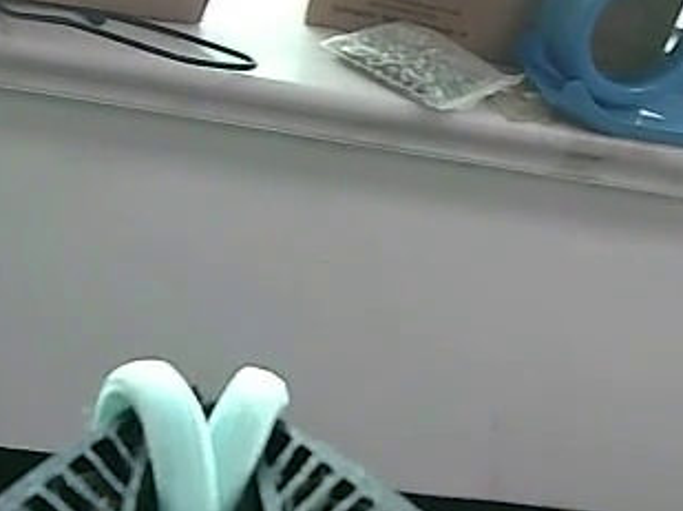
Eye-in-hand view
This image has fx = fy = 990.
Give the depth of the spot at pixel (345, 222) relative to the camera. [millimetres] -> Close to 507 mm.
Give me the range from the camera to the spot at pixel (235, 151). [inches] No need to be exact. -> I'd say 19 in.
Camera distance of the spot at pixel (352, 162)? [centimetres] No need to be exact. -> About 49 cm from the camera.
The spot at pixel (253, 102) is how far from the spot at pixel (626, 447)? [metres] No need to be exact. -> approx 0.33 m
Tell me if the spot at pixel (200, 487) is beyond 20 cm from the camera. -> No.
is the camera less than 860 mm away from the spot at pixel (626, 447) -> Yes.
